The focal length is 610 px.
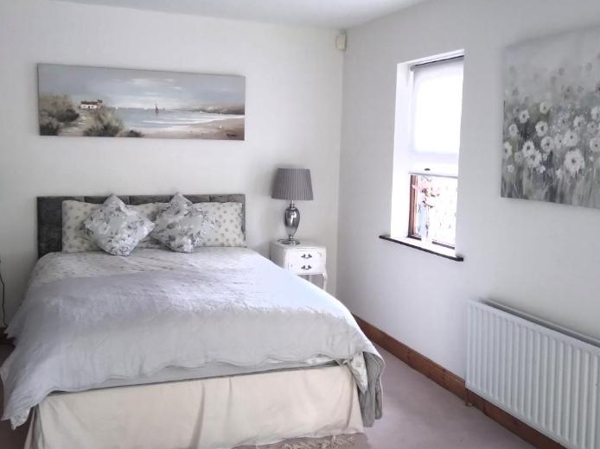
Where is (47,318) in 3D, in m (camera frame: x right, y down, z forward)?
(-1.22, 0.45, 2.97)

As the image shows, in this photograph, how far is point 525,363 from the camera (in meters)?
3.23

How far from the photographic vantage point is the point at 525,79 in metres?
3.25

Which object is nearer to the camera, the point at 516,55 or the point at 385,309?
the point at 516,55

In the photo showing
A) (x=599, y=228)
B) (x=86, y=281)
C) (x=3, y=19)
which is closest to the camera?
(x=599, y=228)

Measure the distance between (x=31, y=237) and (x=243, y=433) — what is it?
2493mm

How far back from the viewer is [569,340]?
9.63 feet

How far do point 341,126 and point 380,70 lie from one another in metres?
0.79

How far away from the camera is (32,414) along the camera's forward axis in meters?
2.76

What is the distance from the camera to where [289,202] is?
532 centimetres

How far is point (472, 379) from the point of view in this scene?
3658 mm

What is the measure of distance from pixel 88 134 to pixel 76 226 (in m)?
0.72

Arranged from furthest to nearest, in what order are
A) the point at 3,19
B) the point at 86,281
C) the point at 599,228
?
1. the point at 3,19
2. the point at 86,281
3. the point at 599,228

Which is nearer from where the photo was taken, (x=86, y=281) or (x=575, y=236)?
(x=575, y=236)

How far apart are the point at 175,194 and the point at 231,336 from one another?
217 centimetres

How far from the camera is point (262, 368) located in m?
3.12

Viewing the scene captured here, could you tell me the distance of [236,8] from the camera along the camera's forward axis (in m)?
4.53

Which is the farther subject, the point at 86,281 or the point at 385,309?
the point at 385,309

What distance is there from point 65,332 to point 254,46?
3095mm

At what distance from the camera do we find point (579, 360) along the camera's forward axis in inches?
114

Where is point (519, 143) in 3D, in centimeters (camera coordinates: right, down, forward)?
(118, -44, 331)

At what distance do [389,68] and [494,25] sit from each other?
1183 mm

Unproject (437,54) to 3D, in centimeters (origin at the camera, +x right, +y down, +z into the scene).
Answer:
(92, -113, 406)
